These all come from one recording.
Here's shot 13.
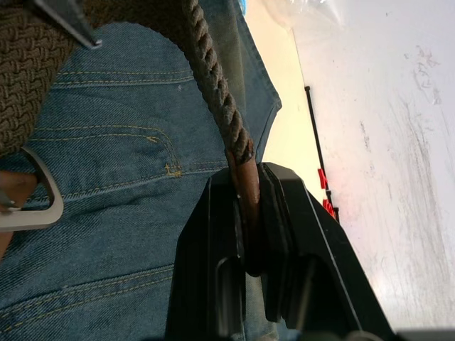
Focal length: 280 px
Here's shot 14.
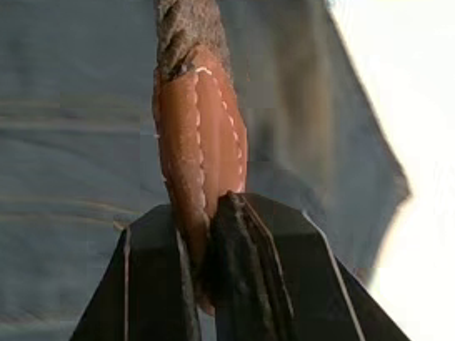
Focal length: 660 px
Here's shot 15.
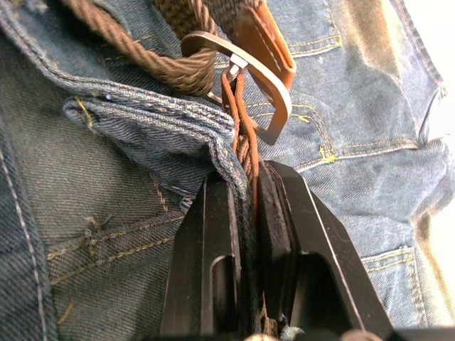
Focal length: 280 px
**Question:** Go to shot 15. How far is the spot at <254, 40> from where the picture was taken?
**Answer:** 10.2 centimetres.

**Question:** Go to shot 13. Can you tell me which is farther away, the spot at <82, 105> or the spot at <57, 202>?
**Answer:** The spot at <82, 105>.

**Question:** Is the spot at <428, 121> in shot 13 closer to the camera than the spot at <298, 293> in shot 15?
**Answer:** Nope.

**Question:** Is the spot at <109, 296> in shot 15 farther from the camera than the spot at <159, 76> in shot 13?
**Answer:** Nope.

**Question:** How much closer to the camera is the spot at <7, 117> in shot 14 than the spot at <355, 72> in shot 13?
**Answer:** 36.0 centimetres.

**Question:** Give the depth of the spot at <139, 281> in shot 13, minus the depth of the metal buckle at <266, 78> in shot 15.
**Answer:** 10.1 centimetres.

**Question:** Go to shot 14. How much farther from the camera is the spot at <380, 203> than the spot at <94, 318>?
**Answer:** 38.0 centimetres.

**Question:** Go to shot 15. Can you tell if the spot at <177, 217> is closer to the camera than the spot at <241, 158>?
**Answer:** Nope.

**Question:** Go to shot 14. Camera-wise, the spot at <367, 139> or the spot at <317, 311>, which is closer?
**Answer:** The spot at <317, 311>.

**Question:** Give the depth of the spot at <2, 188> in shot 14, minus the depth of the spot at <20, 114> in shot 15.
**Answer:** 12.1 centimetres.

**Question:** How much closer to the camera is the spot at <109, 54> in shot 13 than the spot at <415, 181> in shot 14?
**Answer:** 31.1 centimetres.

